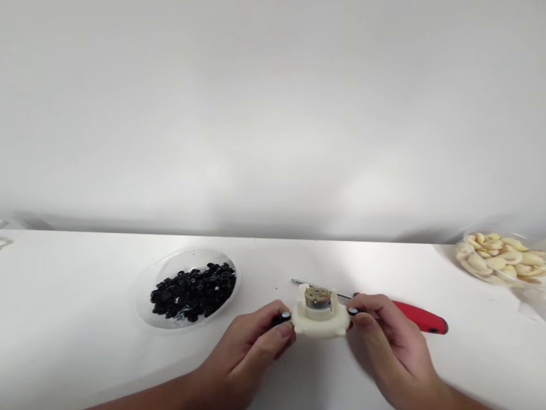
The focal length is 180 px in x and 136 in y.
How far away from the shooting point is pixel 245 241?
368 mm

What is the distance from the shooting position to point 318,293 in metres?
0.190

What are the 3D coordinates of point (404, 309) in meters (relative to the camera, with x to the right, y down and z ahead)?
(0.186, 0.196, 0.240)

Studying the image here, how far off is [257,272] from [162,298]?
13.7 centimetres

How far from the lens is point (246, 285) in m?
0.300

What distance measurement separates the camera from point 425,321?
22.3cm

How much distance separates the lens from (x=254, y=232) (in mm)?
451

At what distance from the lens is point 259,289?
0.296 meters

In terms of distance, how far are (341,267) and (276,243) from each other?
0.438 feet

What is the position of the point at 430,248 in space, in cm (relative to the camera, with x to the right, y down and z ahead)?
(31.9, 11.6, 33.8)

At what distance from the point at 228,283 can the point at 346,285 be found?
0.188 m

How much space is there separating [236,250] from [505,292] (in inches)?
18.51

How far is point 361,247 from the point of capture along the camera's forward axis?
0.346 m

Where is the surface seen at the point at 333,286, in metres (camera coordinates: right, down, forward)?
(0.100, 0.178, 0.288)

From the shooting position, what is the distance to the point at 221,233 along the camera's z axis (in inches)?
18.17

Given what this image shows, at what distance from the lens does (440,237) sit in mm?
458
